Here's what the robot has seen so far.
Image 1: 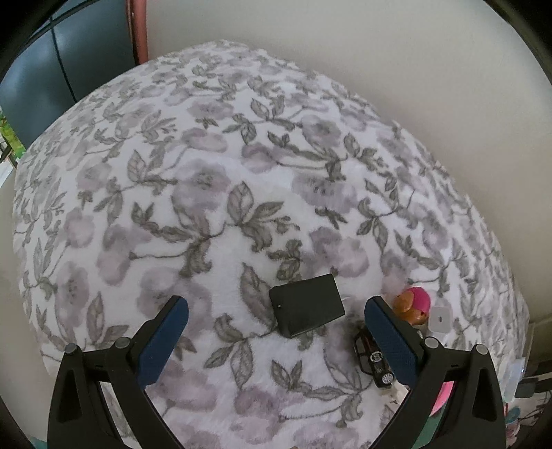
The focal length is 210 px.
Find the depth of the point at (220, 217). 0.199 m
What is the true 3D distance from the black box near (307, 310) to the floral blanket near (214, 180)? 0.157 m
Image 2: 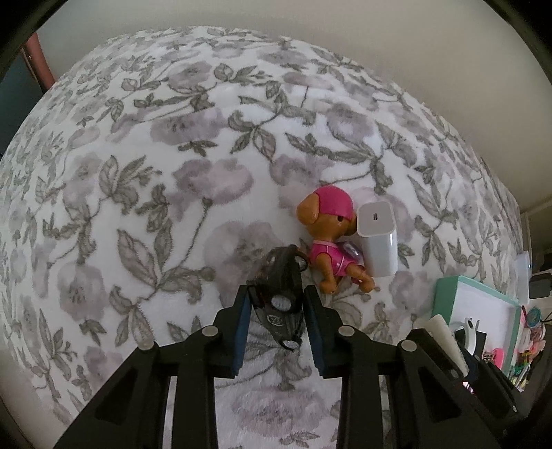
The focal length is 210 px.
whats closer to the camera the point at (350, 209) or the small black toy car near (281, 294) the small black toy car near (281, 294)
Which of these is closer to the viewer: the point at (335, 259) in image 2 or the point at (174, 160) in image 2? the point at (335, 259) in image 2
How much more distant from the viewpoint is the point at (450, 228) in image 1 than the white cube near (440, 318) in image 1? 0.093 m
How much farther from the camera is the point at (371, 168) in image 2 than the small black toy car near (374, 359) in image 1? 0.051 m
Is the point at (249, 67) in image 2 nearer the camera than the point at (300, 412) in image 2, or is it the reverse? the point at (300, 412) in image 2
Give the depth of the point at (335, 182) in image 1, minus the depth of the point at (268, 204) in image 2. 0.053 m
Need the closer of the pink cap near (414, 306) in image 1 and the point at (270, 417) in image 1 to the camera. the point at (270, 417) in image 1
